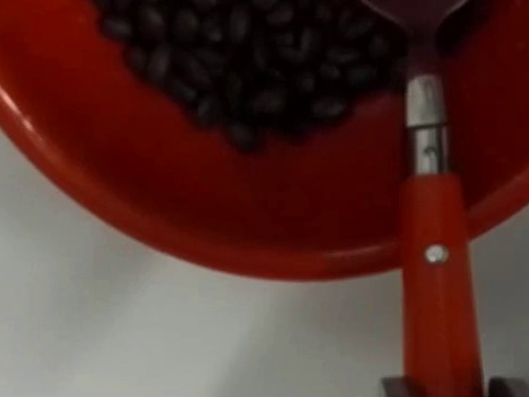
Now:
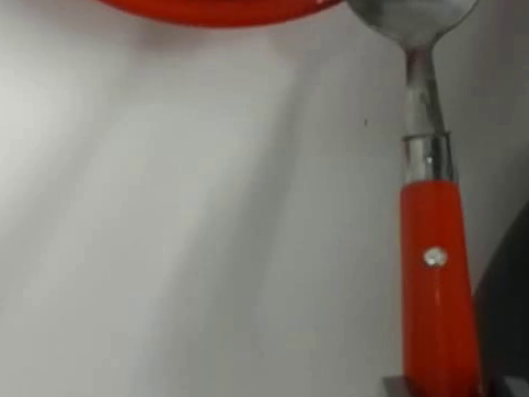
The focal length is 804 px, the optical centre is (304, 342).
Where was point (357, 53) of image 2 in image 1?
hidden
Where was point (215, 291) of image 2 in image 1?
out of view
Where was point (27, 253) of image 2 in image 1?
[47, 362]
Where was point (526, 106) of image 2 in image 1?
out of view
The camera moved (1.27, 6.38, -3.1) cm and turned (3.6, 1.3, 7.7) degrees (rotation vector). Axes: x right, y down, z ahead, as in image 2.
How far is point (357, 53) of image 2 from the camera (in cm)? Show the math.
Same point in image 1: hidden, so can't triangulate
Estimated depth ≈ 27.3 cm
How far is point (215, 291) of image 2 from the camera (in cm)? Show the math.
Same point in image 1: out of view, so can't triangulate
Estimated depth ≈ 29.1 cm
